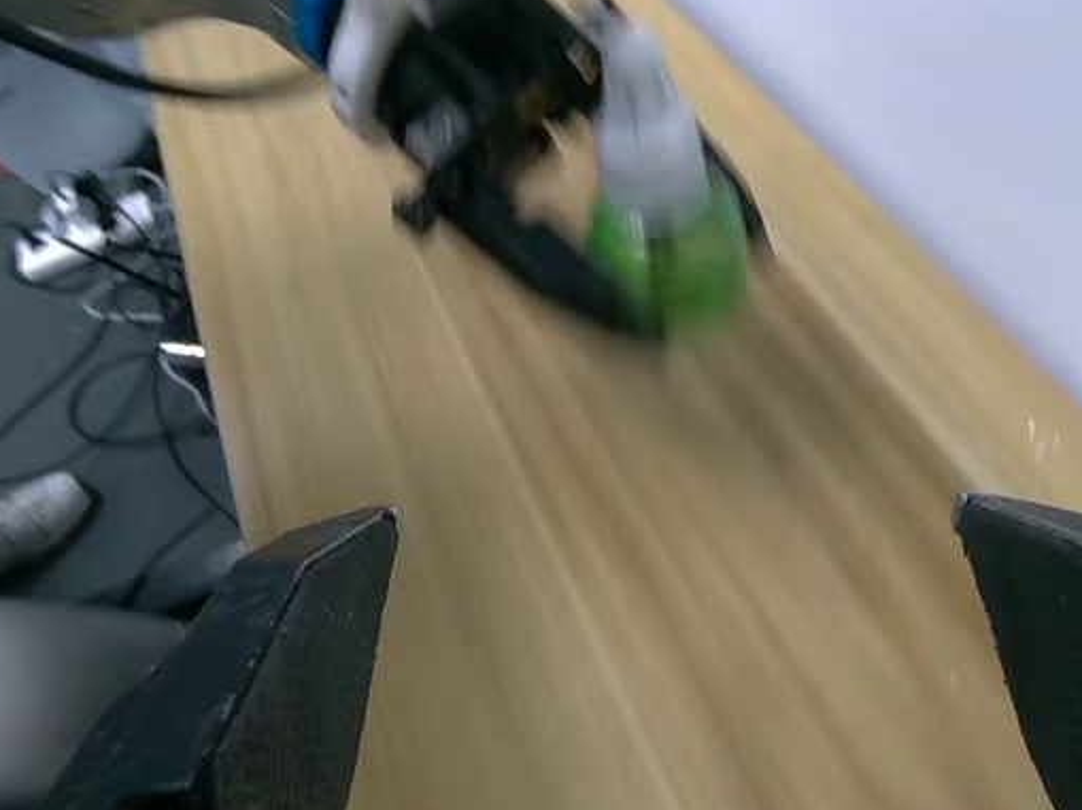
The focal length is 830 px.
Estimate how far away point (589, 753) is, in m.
0.247
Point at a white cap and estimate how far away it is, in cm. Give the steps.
Pixel: (649, 149)
Edge pixels: (636, 24), (658, 225)
Size in pixels = √((658 − 636)² + (225 − 24)²) = 202 px
Real size ≈ 5.0 cm
Distance = focal length × real size / size in pixels = 830 × 5.0 / 202 = 20.5 cm
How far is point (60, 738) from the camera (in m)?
0.330
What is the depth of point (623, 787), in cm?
24.0
